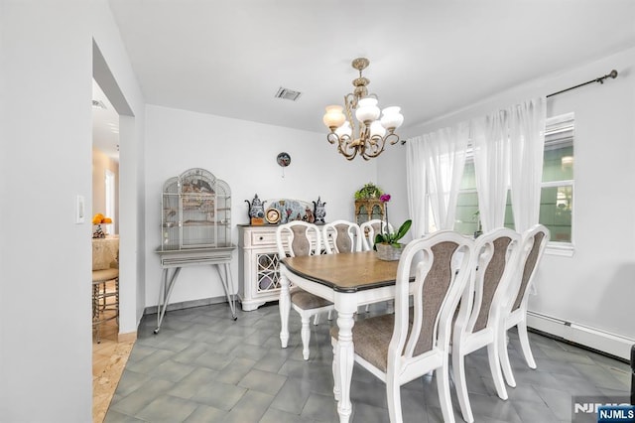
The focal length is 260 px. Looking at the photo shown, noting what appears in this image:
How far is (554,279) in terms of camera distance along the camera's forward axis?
2.60 m

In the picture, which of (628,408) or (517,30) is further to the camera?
(517,30)

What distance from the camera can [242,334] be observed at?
8.55ft

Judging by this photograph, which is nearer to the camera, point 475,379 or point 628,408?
point 628,408

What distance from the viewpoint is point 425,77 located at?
2.61m

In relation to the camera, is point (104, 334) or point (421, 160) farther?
point (421, 160)

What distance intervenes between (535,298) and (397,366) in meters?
2.33

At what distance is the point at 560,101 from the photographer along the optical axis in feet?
8.50

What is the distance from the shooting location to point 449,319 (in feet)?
4.74

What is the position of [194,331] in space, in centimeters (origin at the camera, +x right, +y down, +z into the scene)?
(-124, 121, 268)

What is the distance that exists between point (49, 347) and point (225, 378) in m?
1.23

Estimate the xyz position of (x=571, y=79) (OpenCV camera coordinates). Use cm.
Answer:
(240, -124, 250)

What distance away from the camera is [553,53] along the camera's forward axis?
87.3 inches

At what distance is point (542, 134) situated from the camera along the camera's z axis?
103 inches

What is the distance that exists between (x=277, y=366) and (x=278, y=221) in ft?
6.75

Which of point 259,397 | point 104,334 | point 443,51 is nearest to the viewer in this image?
point 259,397

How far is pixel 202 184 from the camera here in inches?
130

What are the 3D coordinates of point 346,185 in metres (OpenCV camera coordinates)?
(0.51, -0.46, 4.59)

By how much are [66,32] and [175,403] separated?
203 cm

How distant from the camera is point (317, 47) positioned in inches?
82.1

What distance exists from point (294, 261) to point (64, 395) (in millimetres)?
1455

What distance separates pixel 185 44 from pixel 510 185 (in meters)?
3.38

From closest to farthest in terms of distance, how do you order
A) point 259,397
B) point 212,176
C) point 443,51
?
point 259,397
point 443,51
point 212,176
